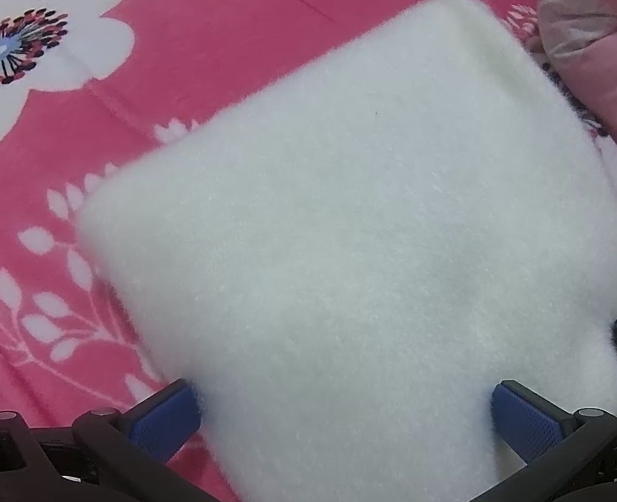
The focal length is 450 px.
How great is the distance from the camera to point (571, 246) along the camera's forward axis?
6.04 inches

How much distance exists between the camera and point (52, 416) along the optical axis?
154mm

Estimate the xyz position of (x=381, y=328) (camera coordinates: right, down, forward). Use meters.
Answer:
(0.021, 0.022, 0.130)

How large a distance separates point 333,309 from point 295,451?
43 mm

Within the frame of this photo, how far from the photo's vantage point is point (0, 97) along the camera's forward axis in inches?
9.69

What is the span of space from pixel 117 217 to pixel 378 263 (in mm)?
89

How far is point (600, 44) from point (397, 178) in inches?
11.82

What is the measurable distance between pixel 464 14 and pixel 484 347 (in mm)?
151

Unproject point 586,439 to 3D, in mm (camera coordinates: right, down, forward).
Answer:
(56, 38, 75)

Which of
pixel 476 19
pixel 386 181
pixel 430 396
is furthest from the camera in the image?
pixel 476 19

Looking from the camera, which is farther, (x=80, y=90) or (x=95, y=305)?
(x=80, y=90)

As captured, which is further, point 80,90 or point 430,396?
point 80,90

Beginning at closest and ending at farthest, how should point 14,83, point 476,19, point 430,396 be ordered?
point 430,396 < point 476,19 < point 14,83

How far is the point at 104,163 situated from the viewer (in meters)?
0.227

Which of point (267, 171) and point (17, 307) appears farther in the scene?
point (17, 307)

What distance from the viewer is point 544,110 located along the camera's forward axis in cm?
16.9

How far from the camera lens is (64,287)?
18.5cm

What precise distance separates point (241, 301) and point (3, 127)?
0.729 ft

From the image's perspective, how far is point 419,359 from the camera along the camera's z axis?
0.129 meters

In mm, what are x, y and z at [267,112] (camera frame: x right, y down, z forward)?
(-15, -49, 157)

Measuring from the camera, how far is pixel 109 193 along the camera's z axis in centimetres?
15.1

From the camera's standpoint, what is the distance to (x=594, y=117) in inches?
13.46

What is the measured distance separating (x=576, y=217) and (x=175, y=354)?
156 mm
